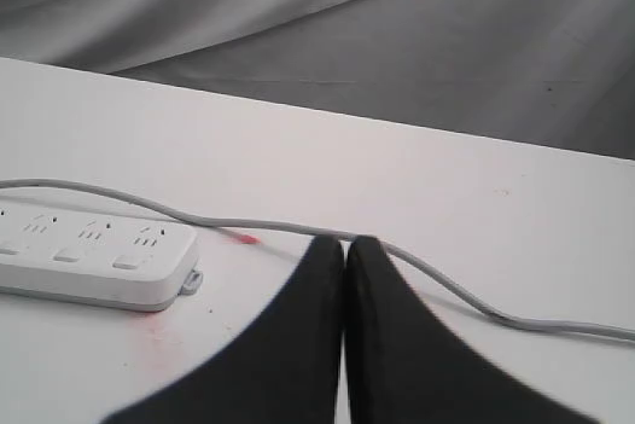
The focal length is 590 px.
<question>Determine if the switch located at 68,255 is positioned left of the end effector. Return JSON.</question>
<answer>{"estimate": true}</answer>
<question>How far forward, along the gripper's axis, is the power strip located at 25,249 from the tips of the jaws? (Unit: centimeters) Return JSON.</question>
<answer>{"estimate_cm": 26.5}</answer>
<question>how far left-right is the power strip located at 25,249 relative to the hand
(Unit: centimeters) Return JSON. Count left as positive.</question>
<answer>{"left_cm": 21.3}</answer>
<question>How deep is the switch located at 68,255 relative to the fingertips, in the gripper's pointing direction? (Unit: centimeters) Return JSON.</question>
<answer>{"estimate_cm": 26.0}</answer>
